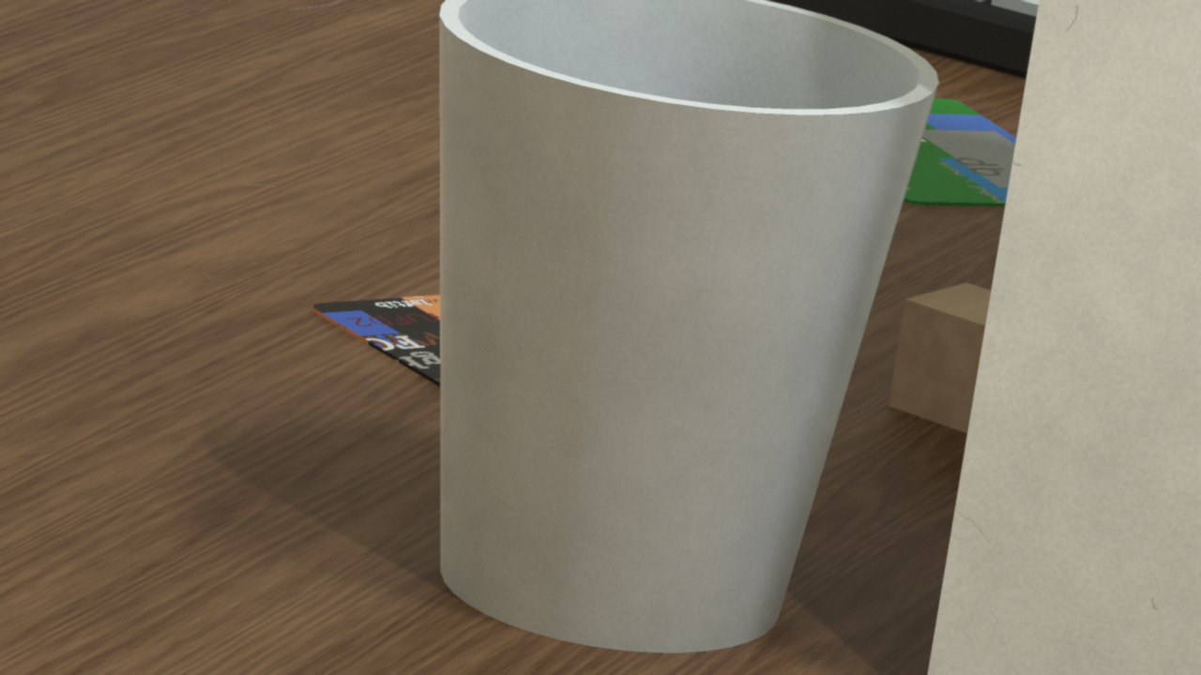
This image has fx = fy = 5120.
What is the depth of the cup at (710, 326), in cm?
84.3
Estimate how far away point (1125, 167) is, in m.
0.80
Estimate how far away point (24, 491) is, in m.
0.87
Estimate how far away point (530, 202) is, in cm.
81.2
